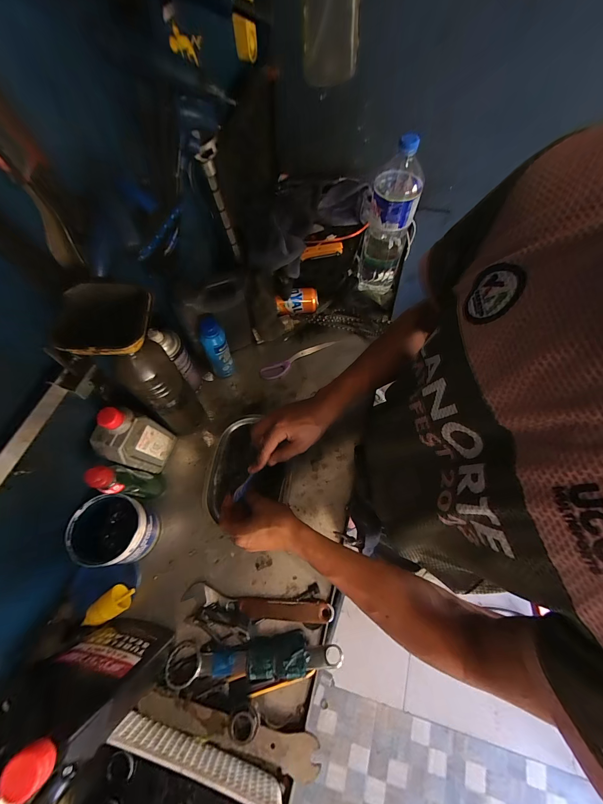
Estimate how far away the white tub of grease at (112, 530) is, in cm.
48.1
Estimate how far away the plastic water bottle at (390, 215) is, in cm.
61.0
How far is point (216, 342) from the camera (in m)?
0.562
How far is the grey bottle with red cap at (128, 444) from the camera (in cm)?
48.7
